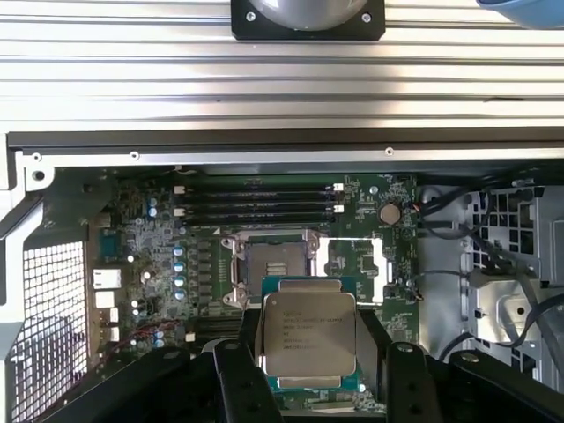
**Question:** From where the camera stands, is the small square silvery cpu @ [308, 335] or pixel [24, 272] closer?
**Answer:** The small square silvery cpu @ [308, 335].

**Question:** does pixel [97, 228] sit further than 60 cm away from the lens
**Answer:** No.

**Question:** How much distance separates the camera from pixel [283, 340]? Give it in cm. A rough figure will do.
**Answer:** Approx. 16 cm.

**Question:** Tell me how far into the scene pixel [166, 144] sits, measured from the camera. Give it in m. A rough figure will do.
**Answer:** Approx. 0.18 m.

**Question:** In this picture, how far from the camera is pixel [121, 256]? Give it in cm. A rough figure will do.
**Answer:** Approx. 32 cm.

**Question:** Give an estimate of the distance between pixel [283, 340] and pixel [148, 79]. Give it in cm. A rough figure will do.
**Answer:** Approx. 31 cm.

